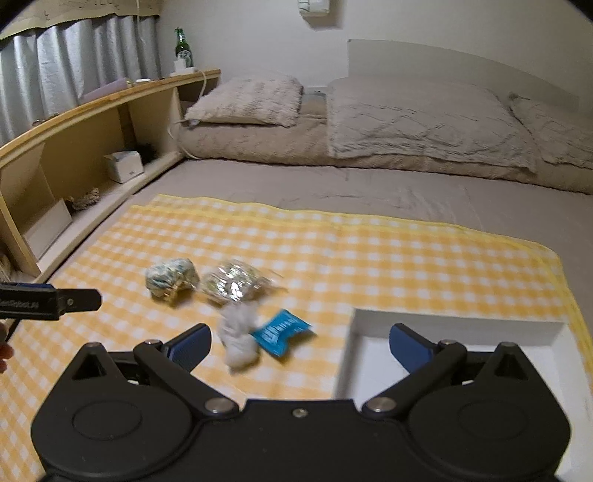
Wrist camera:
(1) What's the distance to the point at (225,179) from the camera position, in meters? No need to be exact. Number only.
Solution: 0.72
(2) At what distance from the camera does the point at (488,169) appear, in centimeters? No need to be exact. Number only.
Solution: 67
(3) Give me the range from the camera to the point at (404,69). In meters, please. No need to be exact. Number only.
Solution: 0.84
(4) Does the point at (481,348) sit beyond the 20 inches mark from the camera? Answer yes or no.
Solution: no
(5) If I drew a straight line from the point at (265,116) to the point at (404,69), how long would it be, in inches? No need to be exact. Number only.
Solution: 23
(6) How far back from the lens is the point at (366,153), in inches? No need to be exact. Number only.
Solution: 29
